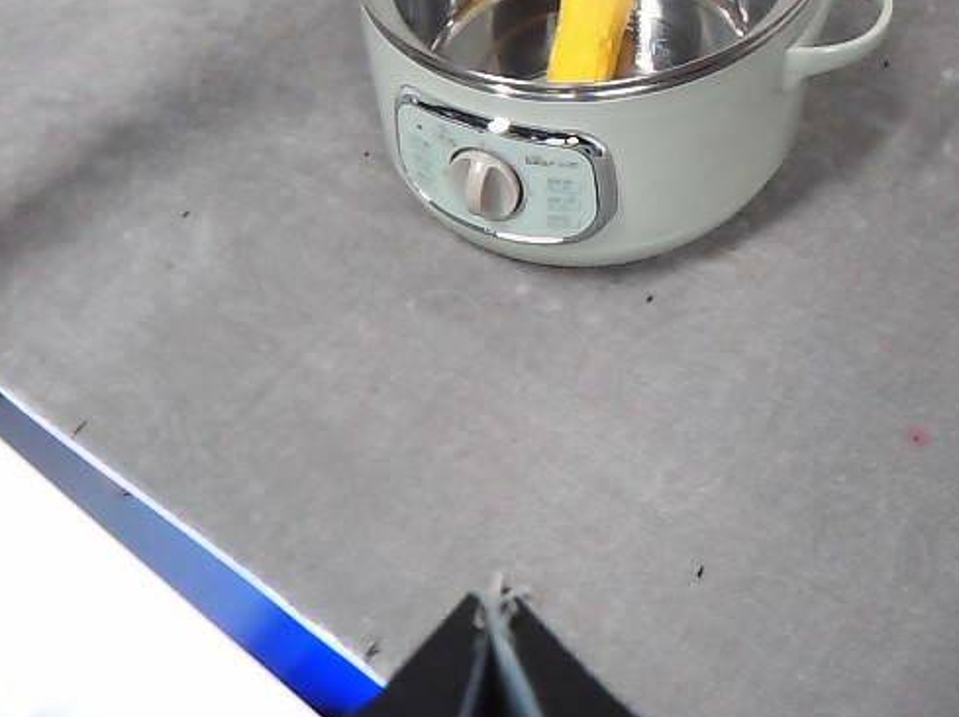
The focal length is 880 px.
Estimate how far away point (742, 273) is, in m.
0.50
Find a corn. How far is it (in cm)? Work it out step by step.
Pixel: (593, 24)
Endpoints: (557, 22), (624, 35)
Size in pixels = √((624 - 557)² + (35 - 22)²) = 68 px
Real size ≈ 4.0 cm
Depth = focal length × real size / size in pixels = 880 × 4.0 / 68 = 51.8 cm
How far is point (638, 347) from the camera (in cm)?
48.7
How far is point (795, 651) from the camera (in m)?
0.40
